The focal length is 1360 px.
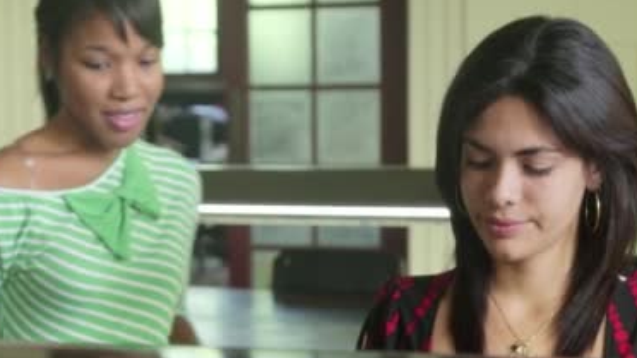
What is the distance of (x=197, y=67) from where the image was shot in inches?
203

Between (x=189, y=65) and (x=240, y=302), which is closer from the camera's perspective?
(x=240, y=302)

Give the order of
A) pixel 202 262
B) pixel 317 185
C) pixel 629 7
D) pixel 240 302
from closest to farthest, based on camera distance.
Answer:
pixel 317 185 → pixel 240 302 → pixel 629 7 → pixel 202 262

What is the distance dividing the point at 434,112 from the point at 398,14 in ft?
1.48

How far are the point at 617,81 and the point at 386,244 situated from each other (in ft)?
13.4

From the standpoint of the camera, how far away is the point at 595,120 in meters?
0.95

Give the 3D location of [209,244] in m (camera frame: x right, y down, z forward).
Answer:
(-0.44, 0.26, 5.42)

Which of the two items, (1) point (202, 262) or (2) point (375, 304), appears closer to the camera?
(2) point (375, 304)

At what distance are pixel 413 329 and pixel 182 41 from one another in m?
4.24

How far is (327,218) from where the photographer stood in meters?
1.62

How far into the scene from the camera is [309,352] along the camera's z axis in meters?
0.37

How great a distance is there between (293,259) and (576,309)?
5.02 ft

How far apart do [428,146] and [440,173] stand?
368 cm

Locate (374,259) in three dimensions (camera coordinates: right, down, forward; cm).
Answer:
(10, 14, 242)

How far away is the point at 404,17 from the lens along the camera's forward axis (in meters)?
4.89

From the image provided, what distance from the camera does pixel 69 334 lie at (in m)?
1.06

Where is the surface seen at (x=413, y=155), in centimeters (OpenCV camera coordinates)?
(33, -8, 472)

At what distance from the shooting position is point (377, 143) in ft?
16.4

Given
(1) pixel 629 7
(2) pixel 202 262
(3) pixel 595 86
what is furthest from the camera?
(2) pixel 202 262

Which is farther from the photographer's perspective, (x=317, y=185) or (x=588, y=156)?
(x=317, y=185)

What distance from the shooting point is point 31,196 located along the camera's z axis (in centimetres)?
106

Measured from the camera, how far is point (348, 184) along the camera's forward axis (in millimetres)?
1624

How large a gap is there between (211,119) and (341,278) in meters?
2.80
